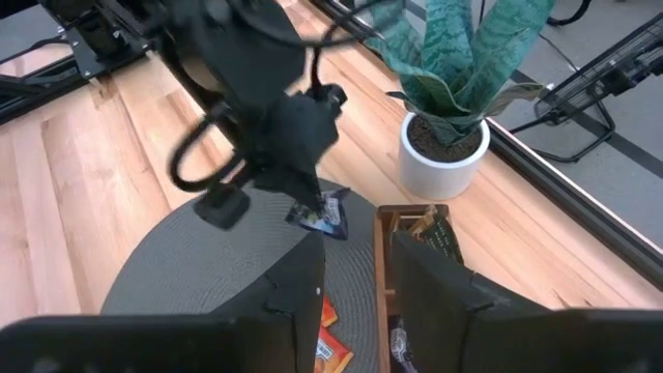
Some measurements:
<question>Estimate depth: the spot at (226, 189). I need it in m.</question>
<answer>0.282 metres</answer>
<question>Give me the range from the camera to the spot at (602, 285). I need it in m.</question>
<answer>0.336 metres</answer>
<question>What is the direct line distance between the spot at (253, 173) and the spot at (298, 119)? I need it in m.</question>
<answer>0.076 metres</answer>
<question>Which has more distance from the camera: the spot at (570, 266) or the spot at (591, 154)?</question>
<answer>the spot at (591, 154)</answer>
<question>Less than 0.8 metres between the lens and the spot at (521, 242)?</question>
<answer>yes</answer>
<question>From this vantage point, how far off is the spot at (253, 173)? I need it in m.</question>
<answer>0.305 metres</answer>
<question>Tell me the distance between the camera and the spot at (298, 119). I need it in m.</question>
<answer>0.258 metres</answer>
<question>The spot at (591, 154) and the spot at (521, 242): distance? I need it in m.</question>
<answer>1.242 metres</answer>
